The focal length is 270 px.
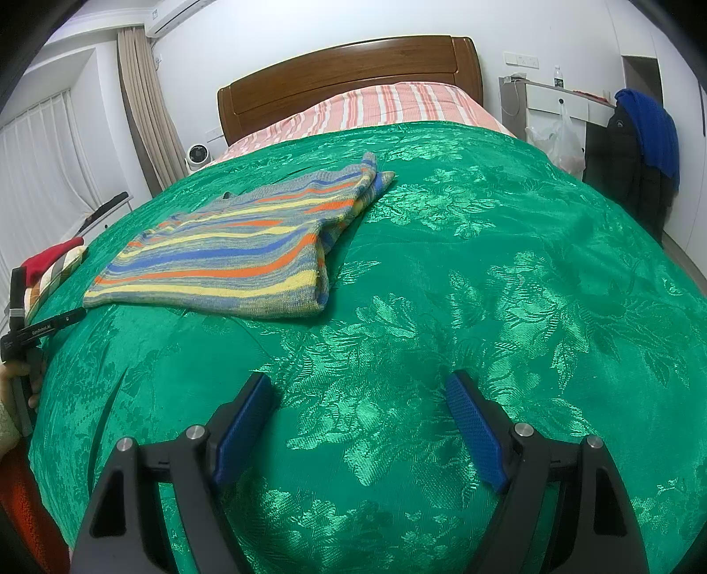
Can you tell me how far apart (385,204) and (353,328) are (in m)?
0.149

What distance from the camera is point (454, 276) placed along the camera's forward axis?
145 mm

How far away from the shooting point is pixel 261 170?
21.28 inches

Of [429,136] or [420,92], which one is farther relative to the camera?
[420,92]

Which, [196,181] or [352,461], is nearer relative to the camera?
[352,461]

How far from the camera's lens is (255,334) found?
13.7cm

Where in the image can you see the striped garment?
[230, 256]

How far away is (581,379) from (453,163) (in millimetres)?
294

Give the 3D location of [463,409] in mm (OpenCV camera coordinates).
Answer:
(37, 37, 83)

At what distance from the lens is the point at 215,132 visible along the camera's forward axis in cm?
174.6

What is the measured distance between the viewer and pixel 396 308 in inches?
5.35

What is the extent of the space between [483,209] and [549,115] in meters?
1.430

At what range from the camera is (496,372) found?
0.321 feet

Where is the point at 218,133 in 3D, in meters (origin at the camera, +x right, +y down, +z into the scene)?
(-1.154, -1.416, 1.749)

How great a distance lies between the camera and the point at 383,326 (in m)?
0.129

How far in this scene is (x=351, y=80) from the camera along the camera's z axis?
4.180 feet

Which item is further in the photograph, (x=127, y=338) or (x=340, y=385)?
(x=127, y=338)

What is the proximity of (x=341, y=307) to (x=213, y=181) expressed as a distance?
68.2 cm
